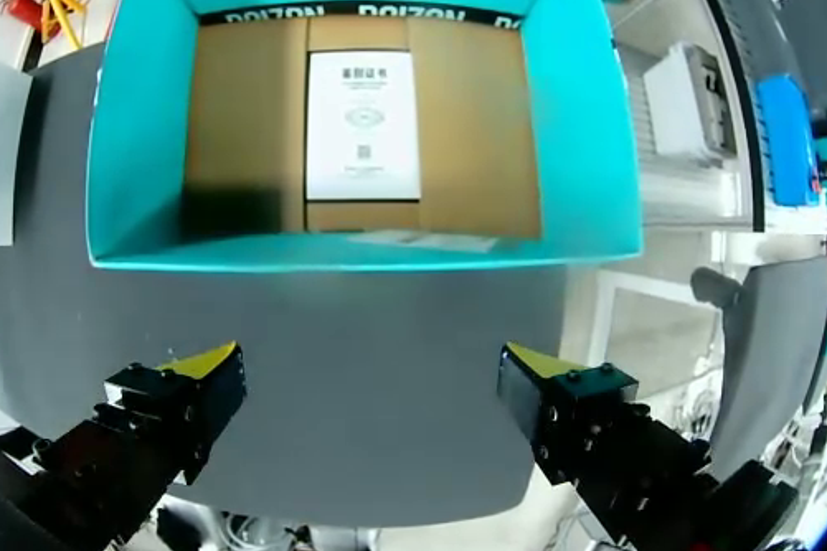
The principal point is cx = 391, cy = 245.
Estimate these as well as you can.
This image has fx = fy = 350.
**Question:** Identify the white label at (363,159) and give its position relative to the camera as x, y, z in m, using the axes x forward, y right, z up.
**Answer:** (0.347, -0.011, 0.071)

